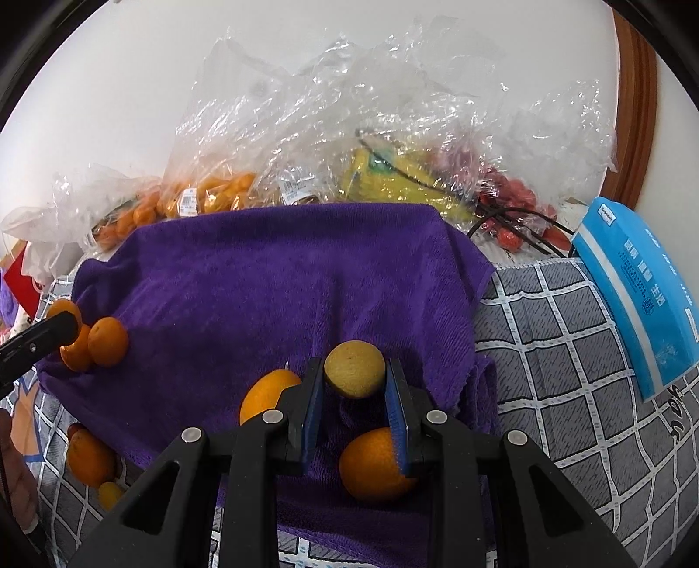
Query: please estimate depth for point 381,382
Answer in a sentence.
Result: In camera coordinates, point 381,382 has a depth of 10.9 centimetres.
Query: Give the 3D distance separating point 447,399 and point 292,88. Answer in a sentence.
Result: The estimated distance from point 292,88 to point 447,399 is 32.7 centimetres.
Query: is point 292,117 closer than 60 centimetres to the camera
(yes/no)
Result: yes
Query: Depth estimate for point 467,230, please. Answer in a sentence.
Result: The distance from the camera to point 467,230 is 21.2 centimetres.
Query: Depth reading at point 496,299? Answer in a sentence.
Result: The estimated depth of point 496,299 from the camera is 17.0 centimetres.
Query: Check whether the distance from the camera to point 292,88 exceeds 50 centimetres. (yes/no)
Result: no
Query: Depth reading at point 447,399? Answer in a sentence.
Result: Point 447,399 sits 8.9 centimetres from the camera.
